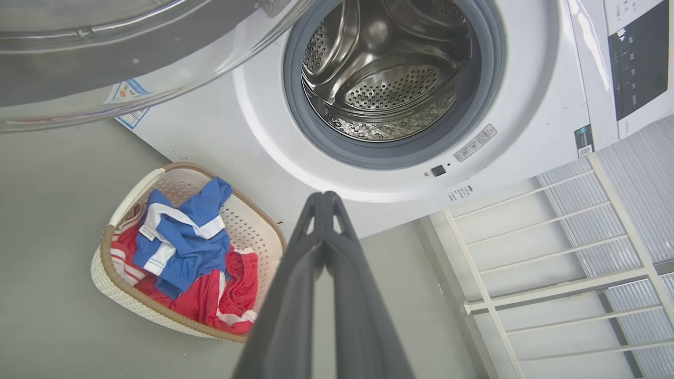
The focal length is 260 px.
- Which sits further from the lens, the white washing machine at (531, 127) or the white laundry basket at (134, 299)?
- The white washing machine.
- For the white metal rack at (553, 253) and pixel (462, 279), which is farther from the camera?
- Pixel (462, 279).
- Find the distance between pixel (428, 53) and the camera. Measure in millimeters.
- About 719 mm.
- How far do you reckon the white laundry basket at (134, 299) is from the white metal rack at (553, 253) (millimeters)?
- About 2053 mm.
